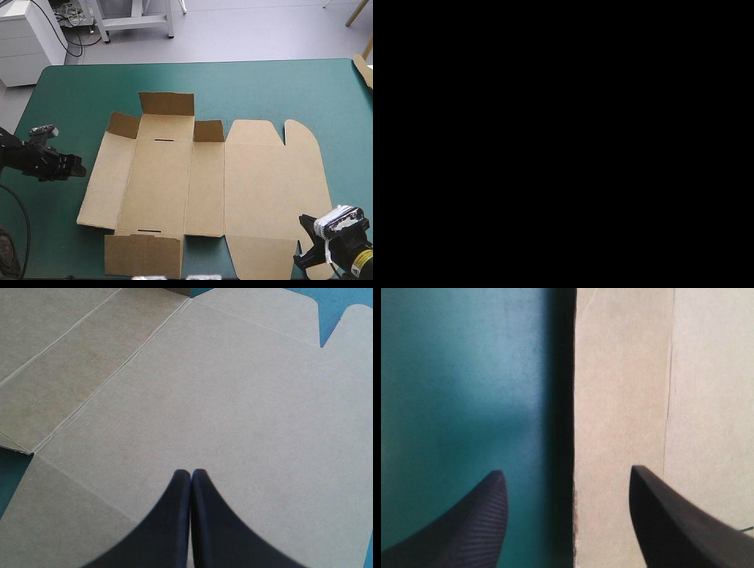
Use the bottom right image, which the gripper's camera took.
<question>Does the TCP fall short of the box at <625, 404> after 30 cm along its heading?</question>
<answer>no</answer>
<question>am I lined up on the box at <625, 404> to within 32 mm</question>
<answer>no</answer>
